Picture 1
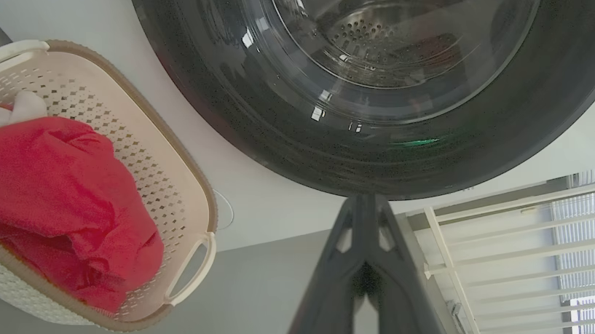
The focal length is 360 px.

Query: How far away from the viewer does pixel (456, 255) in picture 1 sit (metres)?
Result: Roughly 1.9 m from the viewpoint.
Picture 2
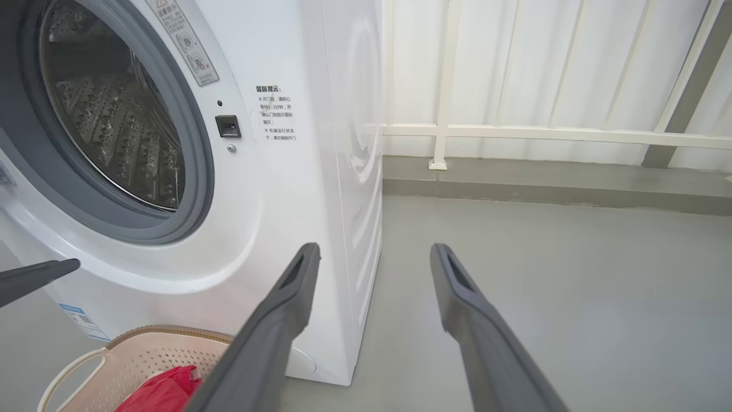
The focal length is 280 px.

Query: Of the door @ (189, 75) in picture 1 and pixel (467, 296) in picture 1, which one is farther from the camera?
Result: I think pixel (467, 296) in picture 1.
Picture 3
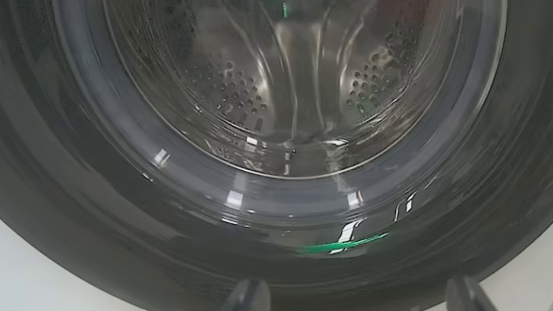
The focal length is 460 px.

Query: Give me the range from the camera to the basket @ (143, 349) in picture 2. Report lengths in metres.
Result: It's roughly 0.5 m from the lens.
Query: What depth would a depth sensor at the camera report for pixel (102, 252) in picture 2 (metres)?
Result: About 0.4 m from the camera.
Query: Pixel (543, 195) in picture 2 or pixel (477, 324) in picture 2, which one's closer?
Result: The closer one is pixel (477, 324) in picture 2.
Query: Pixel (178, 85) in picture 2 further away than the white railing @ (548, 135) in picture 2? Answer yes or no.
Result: no
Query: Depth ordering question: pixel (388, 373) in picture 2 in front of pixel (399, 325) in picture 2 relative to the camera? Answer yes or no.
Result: yes
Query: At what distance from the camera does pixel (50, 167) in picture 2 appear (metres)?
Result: About 0.4 m.
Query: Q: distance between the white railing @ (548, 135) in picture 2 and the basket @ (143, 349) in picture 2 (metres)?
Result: Somewhere around 1.4 m.
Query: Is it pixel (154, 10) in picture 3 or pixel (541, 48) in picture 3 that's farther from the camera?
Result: Pixel (154, 10) in picture 3, by depth.
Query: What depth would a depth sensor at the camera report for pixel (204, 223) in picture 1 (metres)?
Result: I'd estimate 0.5 m.
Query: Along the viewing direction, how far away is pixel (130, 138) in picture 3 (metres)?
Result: 0.4 m, roughly.
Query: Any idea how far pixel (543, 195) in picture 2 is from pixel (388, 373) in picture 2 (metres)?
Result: 0.9 m or so.
